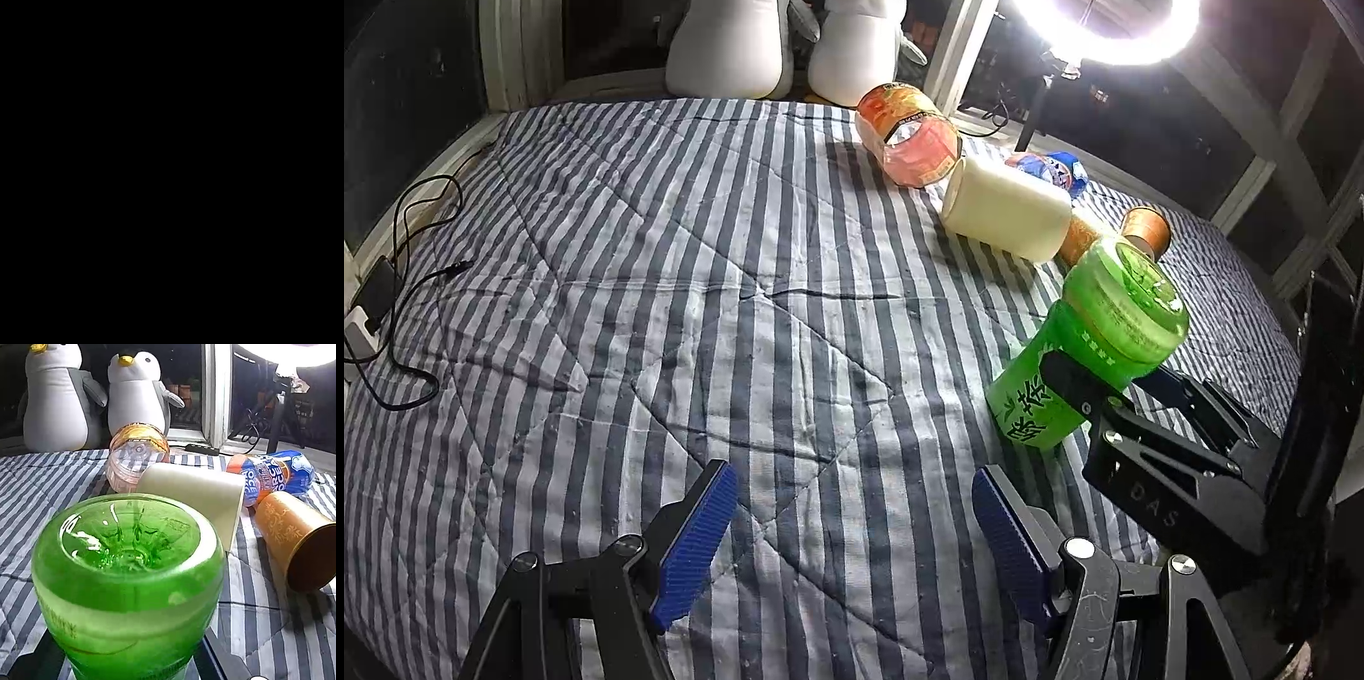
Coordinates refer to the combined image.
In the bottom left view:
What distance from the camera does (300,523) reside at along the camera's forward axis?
20.3 cm

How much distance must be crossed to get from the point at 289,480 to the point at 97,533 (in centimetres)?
30.8

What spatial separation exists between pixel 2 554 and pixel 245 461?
303mm

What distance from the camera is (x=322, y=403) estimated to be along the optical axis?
0.526 m

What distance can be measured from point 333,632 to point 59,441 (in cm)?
54.3

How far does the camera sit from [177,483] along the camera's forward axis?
0.790ft

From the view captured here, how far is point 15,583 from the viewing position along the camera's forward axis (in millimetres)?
211

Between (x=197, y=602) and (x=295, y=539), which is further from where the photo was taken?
(x=295, y=539)

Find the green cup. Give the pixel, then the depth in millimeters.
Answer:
[127, 599], 63 millimeters

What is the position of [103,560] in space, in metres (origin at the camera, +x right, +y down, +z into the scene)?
(-0.019, 0.014, 0.076)

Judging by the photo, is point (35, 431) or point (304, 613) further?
point (35, 431)

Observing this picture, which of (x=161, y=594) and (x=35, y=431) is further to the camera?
(x=35, y=431)

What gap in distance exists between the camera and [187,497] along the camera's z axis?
236mm

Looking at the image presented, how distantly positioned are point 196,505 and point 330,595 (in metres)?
0.156

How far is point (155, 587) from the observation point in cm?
6.5

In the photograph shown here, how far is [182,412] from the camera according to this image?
0.602 m

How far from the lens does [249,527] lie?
29.7cm

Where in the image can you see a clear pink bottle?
(134, 461)

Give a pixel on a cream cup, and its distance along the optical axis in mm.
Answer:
(192,491), 234 mm

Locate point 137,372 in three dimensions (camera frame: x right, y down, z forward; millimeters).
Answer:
(-47, -270, 458)
